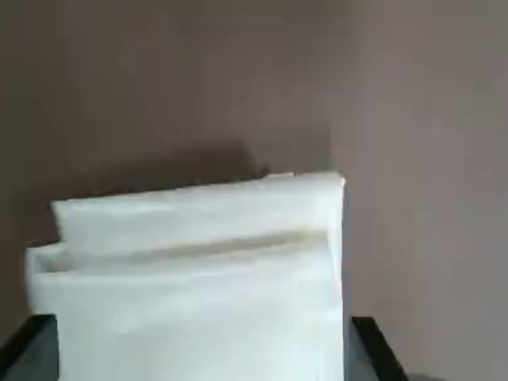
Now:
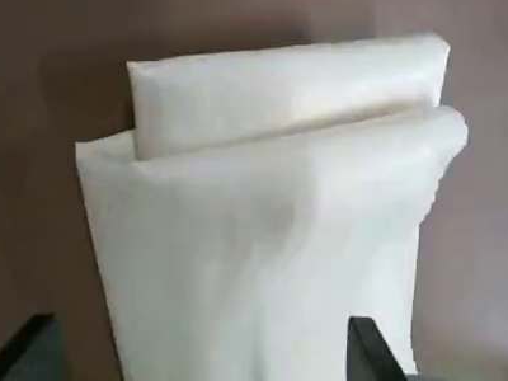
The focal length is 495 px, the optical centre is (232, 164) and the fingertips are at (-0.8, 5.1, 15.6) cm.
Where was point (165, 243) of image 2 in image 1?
[67, 325]
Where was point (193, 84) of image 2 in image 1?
[100, 217]
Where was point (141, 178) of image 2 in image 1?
[44, 284]
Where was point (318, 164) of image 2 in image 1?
[190, 283]
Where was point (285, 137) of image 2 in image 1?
[163, 261]
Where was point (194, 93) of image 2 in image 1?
[102, 223]
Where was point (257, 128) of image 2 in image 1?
[151, 248]
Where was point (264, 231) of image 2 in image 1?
[142, 326]
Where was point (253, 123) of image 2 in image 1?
[147, 245]
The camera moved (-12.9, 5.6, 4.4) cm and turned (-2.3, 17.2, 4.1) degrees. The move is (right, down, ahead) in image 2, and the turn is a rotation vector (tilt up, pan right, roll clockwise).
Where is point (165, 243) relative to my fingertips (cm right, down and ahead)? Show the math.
Match in image 1: (67, 325)
Lens distortion: small
Corrected for the turn = (67, 325) rotated by (2.3, -17.2, -4.1) degrees = (-105, 346)
Disparity in x = -105 - 165 = -270 px
Pixels from centre = -105 - 232 = -337 px
Depth = (focal length * move right - pixels from centre * move ahead) / disparity = (495 * (-12.9) - (-337) * 4.4) / (-270) = (-6385.5 - (-1482.8)) / (-270) = -4902.7 / (-270) = 18.2 cm
Right of the camera = (x - centre x) * depth / focal length = (165 - 232) * 18.2 / 495 = -2.5 cm
Down from the camera = (y - centre y) * depth / focal length = (243 - 164) * 18.2 / 495 = 2.9 cm
Offset = (right, down, depth) - fingertips = (-2.5, 2.9, 18.2) - (-0.8, 5.1, 15.6) = (-1.7, -2.2, 2.6) cm
Would the fingertips close on that exact spot? no
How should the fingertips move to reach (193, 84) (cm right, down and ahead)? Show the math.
Match in image 1: (100, 217)
Lens distortion: small
Corrected for the turn = (100, 217) rotated by (2.3, -17.2, -4.1) degrees = (-73, 219)
Disparity in x = -73 - 193 = -266 px
Pixels from centre = -73 - 232 = -305 px
Depth = (focal length * move right - pixels from centre * move ahead) / disparity = (495 * (-12.9) - (-305) * 4.4) / (-266) = (-6385.5 - (-1342)) / (-266) = -5043.5 / (-266) = 19.0 cm
Right of the camera = (x - centre x) * depth / focal length = (193 - 232) * 19.0 / 495 = -1.5 cm
Down from the camera = (y - centre y) * depth / focal length = (84 - 164) * 19.0 / 495 = -3.1 cm
Offset = (right, down, depth) - fingertips = (-1.5, -3.1, 19.0) - (-0.8, 5.1, 15.6) = (-0.7, -8.2, 3.4) cm
Would the fingertips close on that exact spot? no
